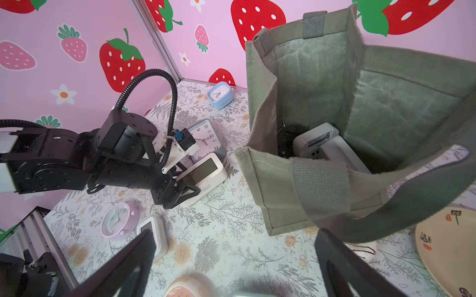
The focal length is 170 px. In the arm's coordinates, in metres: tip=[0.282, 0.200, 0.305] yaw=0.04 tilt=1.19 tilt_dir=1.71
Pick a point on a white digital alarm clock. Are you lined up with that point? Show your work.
White digital alarm clock: pixel (206, 169)
Where the gripper would land if it went straight down: (270, 282)
Error right in the image ≈ -0.135 m
Error up in the image ≈ 0.214 m
Image right, in the arm's axes = (cos(yaw), sin(yaw)) = (cos(0.04), sin(0.04)) = (0.999, 0.040)
Image up, in the arm's axes = (-sin(yaw), cos(yaw)) = (-0.040, 0.999)
Move = error right * image right + error up * image up = -0.135 * (0.999, 0.040) + 0.214 * (-0.040, 0.999) = (-0.143, 0.208) m
Target = tip + move = (0.282, 0.200) + (-0.143, 0.208) = (0.139, 0.408) m
Length of the move = sqrt((-0.143)^2 + 0.208^2) = 0.252 m
Lined up (within 0.02 m)? 0.252 >= 0.02, so no
